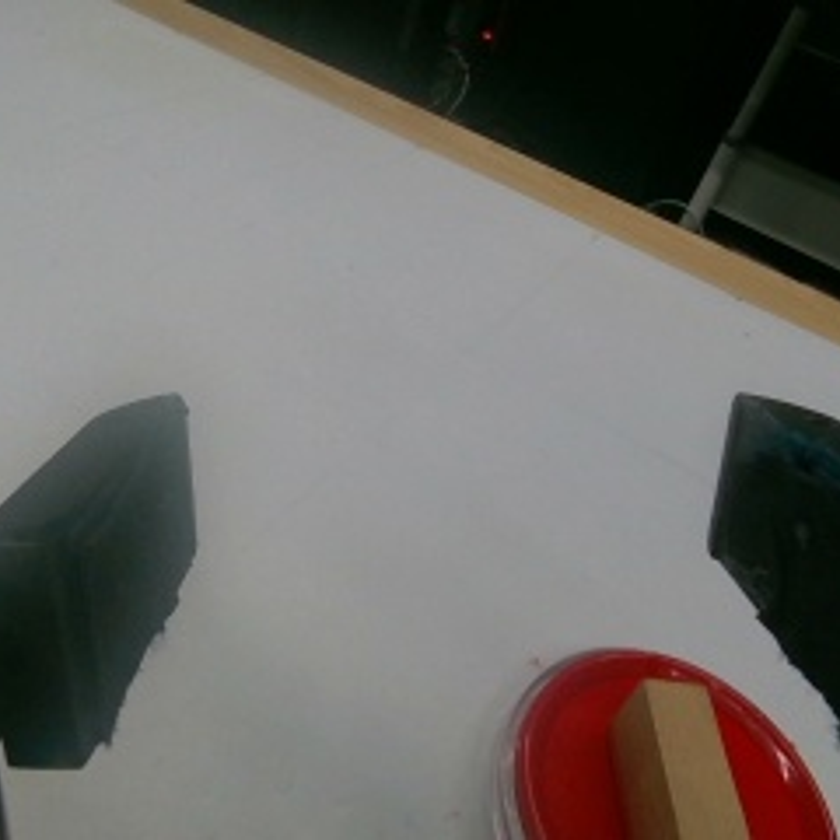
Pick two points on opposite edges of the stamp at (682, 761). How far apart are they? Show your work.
Real size ≈ 2.3 cm
Edges: (622, 773), (725, 754)
Size in pixels = √((725 − 622)² + (773 − 754)²) = 105 px
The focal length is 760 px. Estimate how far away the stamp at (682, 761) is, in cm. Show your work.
Distance from the camera = focal length × real size ÷ size in pixels = 760 × 2.3 ÷ 105 = 16.6 cm
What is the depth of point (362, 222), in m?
0.368
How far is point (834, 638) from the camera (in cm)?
7.8
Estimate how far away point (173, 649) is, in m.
0.191
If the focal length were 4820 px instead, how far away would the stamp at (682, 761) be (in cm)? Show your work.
Distance from the camera = focal length × real size ÷ size in pixels = 4820 × 2.3 ÷ 105 = 105.6 cm
